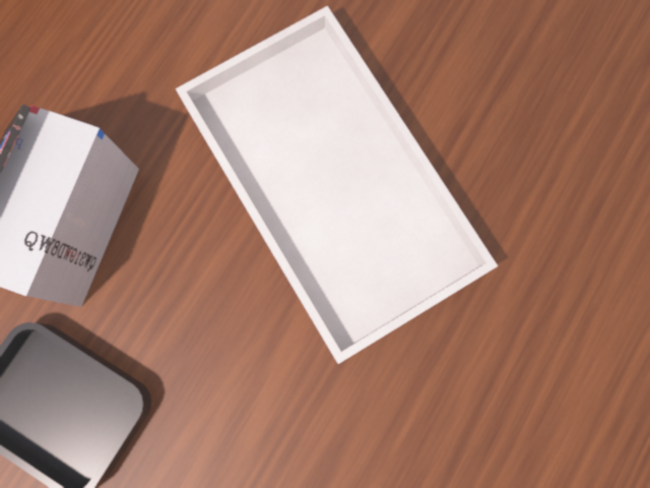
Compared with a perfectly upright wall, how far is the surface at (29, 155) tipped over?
90 deg
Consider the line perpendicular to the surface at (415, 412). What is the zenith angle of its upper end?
0 deg
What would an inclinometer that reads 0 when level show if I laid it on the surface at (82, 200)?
90 deg
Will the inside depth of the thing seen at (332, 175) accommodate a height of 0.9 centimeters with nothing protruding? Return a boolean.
True
